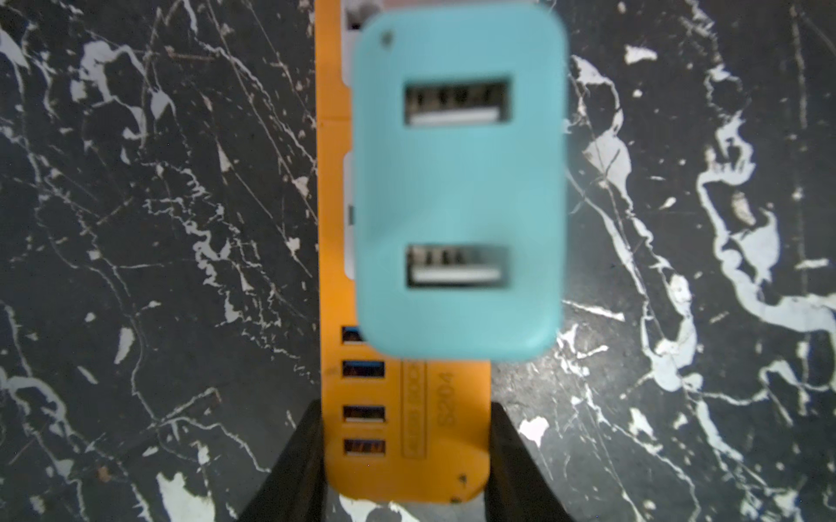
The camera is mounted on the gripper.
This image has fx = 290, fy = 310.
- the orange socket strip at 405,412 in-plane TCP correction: 1 millimetre left, then 18 millimetres up
